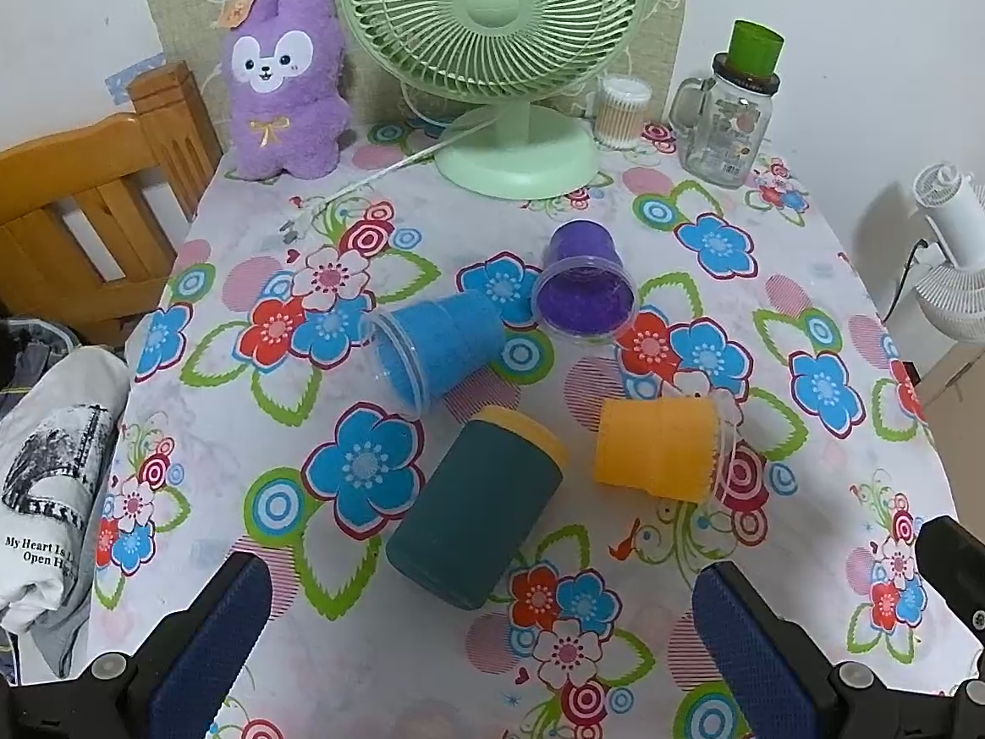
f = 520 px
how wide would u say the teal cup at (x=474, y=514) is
6.5 cm
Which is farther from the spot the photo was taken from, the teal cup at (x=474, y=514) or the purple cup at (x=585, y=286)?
The purple cup
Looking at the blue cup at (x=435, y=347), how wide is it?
6.2 cm
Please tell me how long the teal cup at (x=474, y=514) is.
11.2 cm
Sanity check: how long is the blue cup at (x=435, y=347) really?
9.2 cm
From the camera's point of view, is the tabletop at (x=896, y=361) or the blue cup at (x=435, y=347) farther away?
The tabletop
